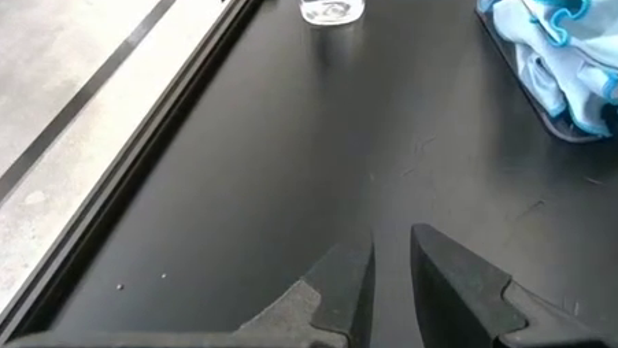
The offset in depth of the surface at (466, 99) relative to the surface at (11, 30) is -155.5 centimetres.
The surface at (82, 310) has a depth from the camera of 37.3 centimetres.
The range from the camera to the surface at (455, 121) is 42.0 centimetres.
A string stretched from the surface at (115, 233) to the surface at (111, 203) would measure 2.8 centimetres.
